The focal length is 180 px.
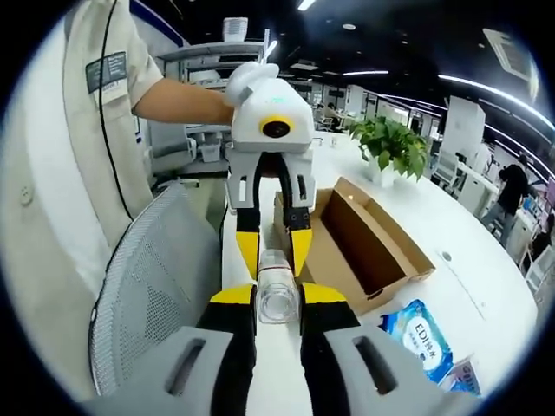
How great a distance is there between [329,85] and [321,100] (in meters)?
0.676

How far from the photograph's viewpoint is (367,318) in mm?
246

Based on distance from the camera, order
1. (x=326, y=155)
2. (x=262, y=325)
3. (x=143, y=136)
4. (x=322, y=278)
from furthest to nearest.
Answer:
(x=143, y=136) → (x=326, y=155) → (x=322, y=278) → (x=262, y=325)

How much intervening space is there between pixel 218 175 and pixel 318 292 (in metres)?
2.736

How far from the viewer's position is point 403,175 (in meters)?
0.876

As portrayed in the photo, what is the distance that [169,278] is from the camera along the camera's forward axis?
0.232 meters

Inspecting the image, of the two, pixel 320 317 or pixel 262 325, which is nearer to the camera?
pixel 320 317

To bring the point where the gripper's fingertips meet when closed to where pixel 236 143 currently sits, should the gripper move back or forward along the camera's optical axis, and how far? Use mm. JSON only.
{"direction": "forward", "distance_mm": 37}

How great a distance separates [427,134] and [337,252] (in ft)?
20.730

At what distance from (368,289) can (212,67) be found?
4030 mm

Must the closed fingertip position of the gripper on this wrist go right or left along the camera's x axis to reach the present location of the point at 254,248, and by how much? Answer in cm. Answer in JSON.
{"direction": "left", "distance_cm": 3.3}

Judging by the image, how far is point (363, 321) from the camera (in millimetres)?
242

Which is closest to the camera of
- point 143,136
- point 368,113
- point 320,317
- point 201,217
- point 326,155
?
point 320,317

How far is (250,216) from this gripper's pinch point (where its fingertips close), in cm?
7.0

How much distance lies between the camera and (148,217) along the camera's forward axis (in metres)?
0.223

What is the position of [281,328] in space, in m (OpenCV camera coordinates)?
(0.005, 0.193, 0.239)

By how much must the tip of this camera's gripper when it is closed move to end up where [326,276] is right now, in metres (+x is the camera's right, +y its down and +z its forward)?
(0.083, 0.083, 0.200)

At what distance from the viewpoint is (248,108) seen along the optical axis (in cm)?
13.0

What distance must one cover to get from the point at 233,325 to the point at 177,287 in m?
0.244

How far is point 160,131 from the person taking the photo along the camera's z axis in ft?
5.729

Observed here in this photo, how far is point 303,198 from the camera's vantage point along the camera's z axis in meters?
0.179

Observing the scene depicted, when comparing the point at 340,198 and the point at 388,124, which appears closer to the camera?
the point at 340,198

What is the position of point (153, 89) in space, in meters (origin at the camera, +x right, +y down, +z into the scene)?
(-0.225, -0.209, 0.223)

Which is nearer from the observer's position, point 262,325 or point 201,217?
point 262,325

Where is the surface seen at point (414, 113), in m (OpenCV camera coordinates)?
(4.527, -3.044, 4.207)

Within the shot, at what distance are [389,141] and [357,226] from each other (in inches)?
17.46

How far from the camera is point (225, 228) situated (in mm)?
433
